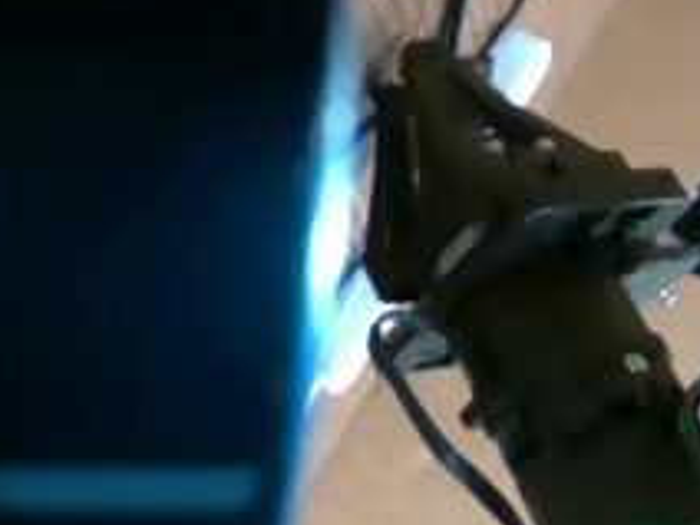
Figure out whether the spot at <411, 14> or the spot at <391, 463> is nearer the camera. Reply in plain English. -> Depth-wise, of the spot at <391, 463> and the spot at <411, 14>, the nearer is the spot at <411, 14>.
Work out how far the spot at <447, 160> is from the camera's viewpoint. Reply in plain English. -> From where the picture was taken, the spot at <447, 160> is about 36.0 cm away.
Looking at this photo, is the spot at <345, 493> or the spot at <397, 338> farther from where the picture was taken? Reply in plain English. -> Given the spot at <345, 493> and the spot at <397, 338>, the farther one from the lens is the spot at <345, 493>.
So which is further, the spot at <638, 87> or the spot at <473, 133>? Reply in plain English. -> Of the spot at <638, 87> and the spot at <473, 133>, the one with the larger depth is the spot at <638, 87>.
